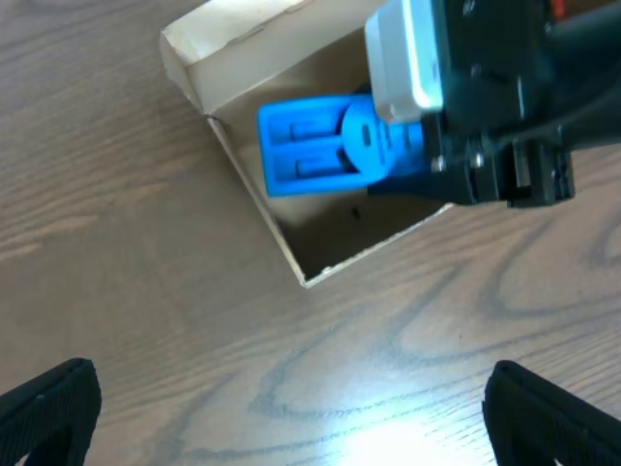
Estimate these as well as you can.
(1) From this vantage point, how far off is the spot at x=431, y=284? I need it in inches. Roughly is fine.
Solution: 14 inches
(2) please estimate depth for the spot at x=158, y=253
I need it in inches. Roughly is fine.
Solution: 15 inches
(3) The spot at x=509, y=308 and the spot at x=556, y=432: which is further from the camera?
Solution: The spot at x=509, y=308
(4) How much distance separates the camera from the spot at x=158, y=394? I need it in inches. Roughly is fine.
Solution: 14 inches
